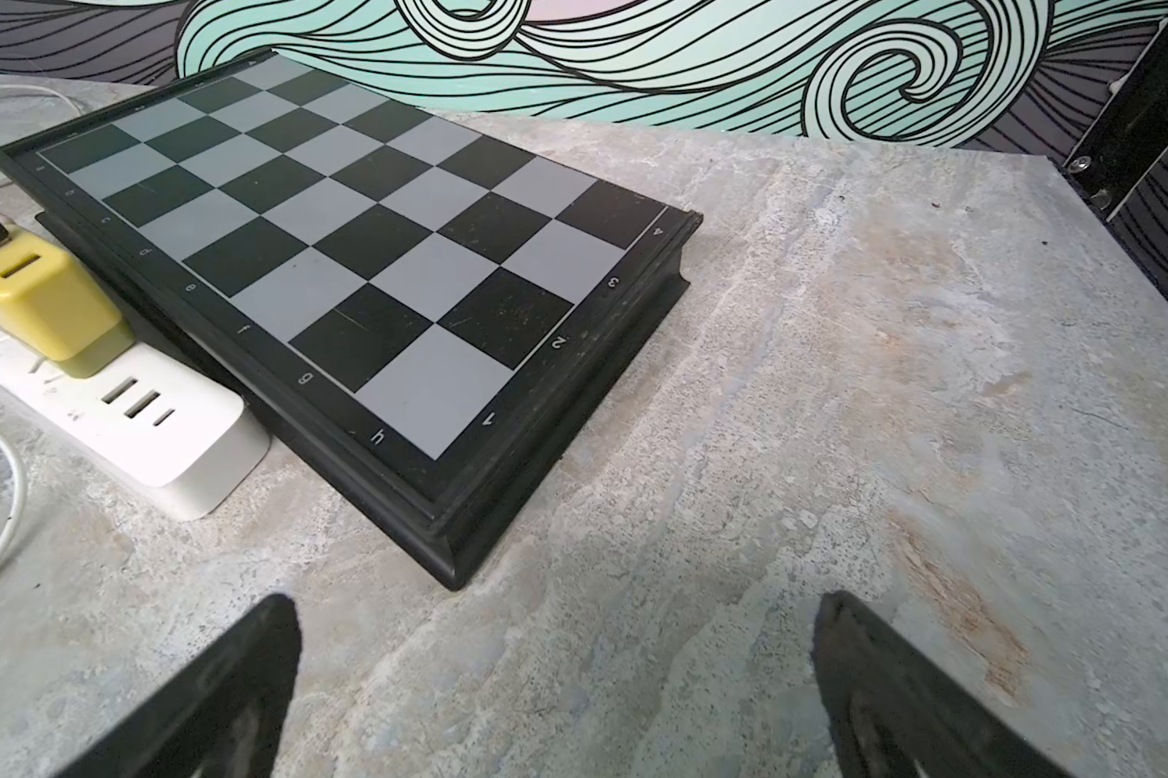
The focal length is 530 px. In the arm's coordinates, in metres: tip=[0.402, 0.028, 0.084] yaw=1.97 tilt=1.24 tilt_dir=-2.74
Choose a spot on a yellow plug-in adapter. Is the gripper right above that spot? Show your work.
Yellow plug-in adapter: pixel (27, 282)
Going straight down, the gripper lands at: (553, 720)
Offset right in the picture ≈ -0.185 m
Offset up in the picture ≈ 0.109 m
Picture right, in the arm's axes = (cos(yaw), sin(yaw)) = (cos(1.97), sin(1.97)) = (-0.389, 0.921)
Picture up, in the arm's axes = (-sin(yaw), cos(yaw)) = (-0.921, -0.389)
Move = offset right * picture right + offset up * picture up = -0.185 * (-0.389, 0.921) + 0.109 * (-0.921, -0.389) = (-0.028, -0.213) m
Target = tip + move = (0.402, 0.028) + (-0.028, -0.213) = (0.374, -0.185) m
Length of the move = sqrt((-0.028)^2 + (-0.213)^2) = 0.215 m
Lined up (within 0.02 m)? 0.215 >= 0.02, so no
